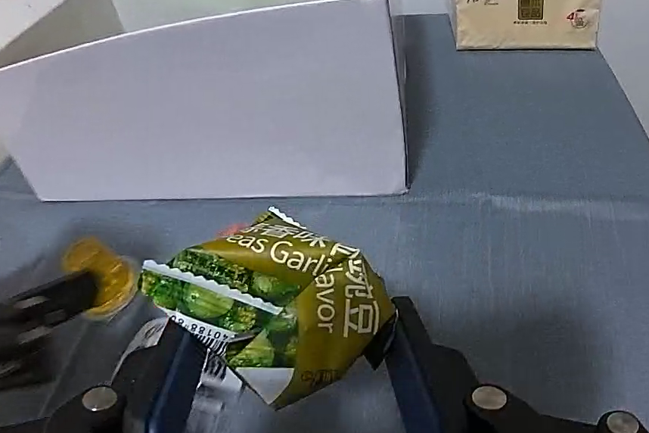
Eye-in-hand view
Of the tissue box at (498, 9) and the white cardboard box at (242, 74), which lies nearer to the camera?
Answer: The white cardboard box.
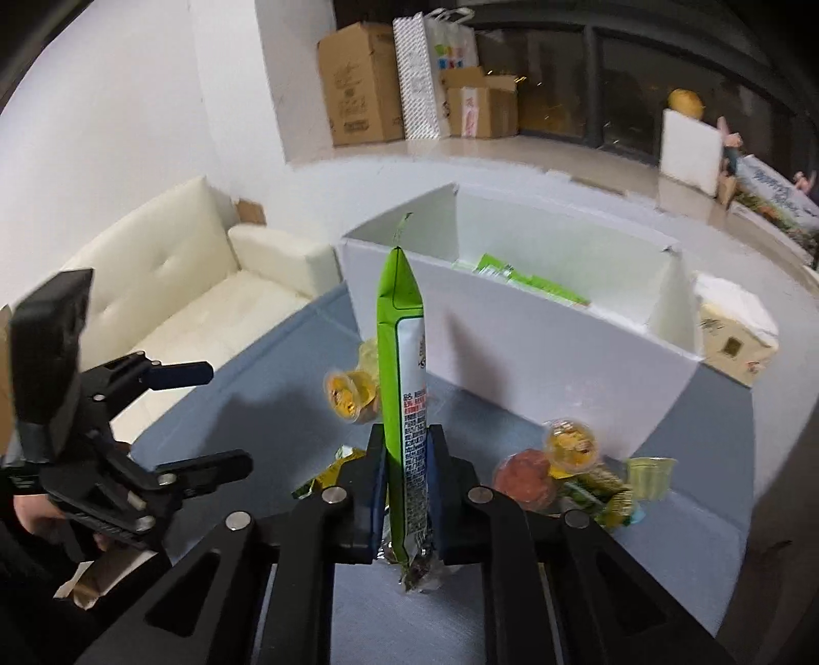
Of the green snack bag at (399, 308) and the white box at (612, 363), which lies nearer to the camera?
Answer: The green snack bag.
